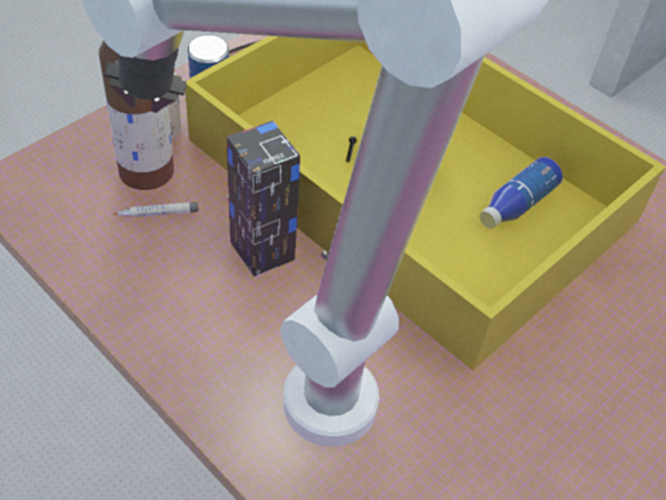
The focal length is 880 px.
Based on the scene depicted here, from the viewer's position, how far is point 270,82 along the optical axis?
149.3 cm

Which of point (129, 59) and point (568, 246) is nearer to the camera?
point (129, 59)

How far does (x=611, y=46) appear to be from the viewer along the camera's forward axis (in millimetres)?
2760

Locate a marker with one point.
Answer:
(159,210)

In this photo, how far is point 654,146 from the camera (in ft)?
8.962

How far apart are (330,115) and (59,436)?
3.332 feet

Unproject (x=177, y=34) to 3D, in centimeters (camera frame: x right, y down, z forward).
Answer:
(-15.3, -21.1, 86.1)

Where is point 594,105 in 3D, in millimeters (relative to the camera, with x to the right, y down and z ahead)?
(825, -456, 2839)

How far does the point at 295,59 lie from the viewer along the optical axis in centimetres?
150.8

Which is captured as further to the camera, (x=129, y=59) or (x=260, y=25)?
(x=129, y=59)

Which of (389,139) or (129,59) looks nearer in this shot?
(389,139)

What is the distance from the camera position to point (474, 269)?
129.9 cm

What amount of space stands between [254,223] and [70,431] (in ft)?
3.433

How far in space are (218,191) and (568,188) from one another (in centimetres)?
55.4

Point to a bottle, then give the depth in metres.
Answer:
(523, 193), 1.335 metres

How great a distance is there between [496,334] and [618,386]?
18.1 cm

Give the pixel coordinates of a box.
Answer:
[263, 196]

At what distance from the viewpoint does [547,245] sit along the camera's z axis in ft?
4.392

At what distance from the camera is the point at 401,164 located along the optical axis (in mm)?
717

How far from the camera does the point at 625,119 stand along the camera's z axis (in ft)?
9.204
